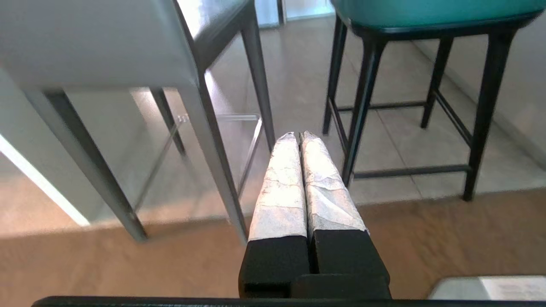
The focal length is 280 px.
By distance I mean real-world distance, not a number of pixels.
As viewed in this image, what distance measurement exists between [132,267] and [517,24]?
1.092 m

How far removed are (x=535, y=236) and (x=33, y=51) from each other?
121.3 cm

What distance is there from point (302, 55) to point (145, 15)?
1487 mm

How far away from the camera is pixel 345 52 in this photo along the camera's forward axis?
1.694 metres

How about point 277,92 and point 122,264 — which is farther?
point 277,92

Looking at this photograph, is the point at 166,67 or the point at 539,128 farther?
the point at 539,128

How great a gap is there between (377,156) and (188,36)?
32.22 inches

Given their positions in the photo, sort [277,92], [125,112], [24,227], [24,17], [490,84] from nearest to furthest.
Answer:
[24,17] → [490,84] → [24,227] → [125,112] → [277,92]

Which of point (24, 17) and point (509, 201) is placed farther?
point (509, 201)

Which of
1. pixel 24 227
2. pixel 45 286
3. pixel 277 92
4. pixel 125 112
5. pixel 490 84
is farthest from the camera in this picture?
pixel 277 92

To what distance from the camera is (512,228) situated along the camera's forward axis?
76.5 centimetres

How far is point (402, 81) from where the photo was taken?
137.5 centimetres

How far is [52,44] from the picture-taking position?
440mm

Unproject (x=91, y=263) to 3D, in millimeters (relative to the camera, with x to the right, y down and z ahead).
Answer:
(-560, 331, 842)

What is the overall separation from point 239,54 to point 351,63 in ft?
2.499

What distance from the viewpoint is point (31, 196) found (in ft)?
3.571

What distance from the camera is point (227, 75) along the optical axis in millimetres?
1678

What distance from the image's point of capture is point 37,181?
79.0cm

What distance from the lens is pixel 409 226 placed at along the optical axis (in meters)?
0.812

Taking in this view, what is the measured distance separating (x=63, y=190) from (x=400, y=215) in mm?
1040

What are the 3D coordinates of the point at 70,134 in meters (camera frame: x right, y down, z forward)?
(-0.439, -0.047, 0.592)

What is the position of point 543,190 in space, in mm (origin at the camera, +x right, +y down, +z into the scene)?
(826, 104, 836)

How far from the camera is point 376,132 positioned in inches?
44.50
